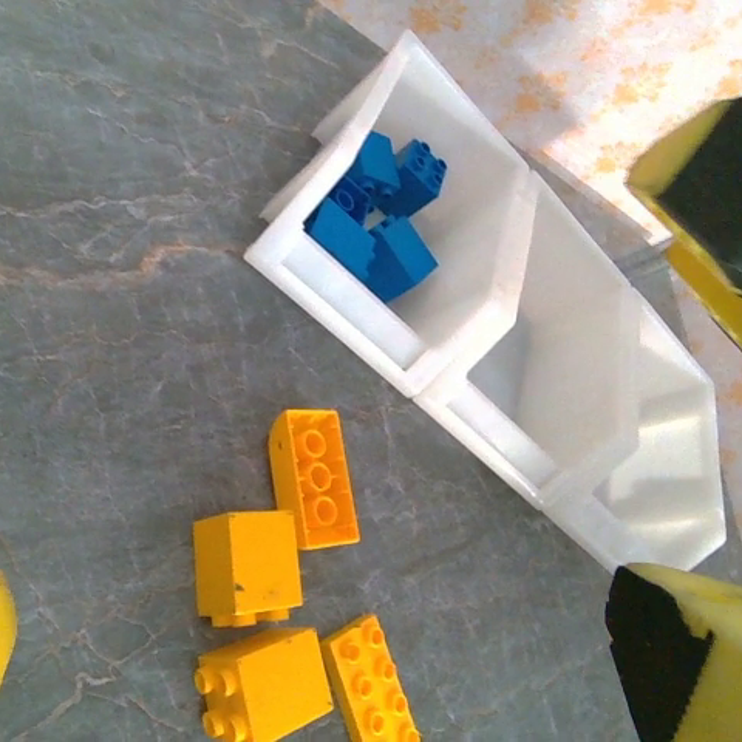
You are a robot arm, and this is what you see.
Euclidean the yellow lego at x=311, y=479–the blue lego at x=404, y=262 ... 149 millimetres.
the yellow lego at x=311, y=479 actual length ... 65 millimetres.
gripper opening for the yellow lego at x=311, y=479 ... 36 millimetres.
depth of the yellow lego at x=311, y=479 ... 284 millimetres.
